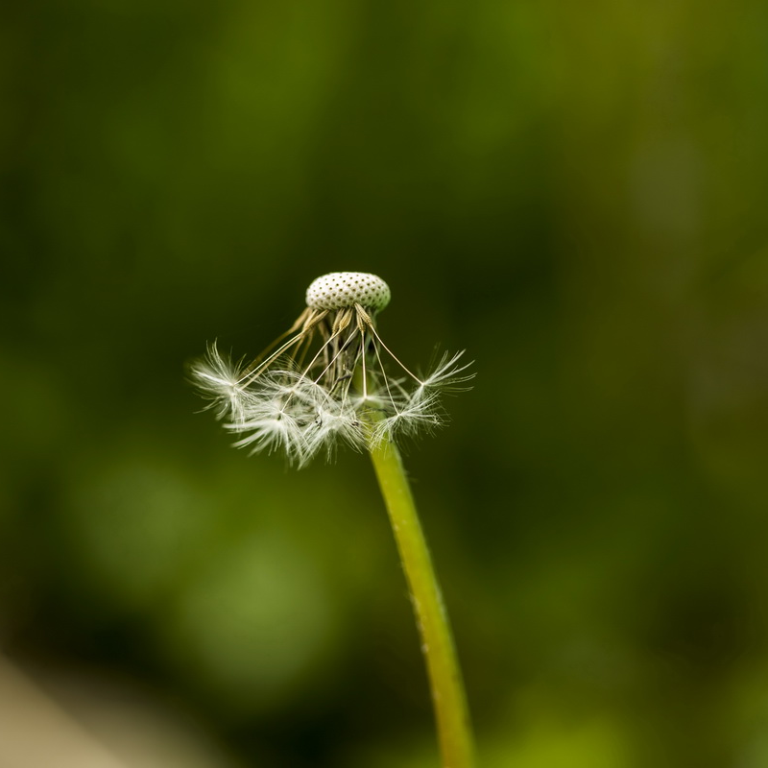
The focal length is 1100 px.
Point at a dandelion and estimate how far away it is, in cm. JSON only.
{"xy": [327, 378], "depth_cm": 14.6}
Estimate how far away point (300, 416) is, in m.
0.152
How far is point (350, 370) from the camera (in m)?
0.142
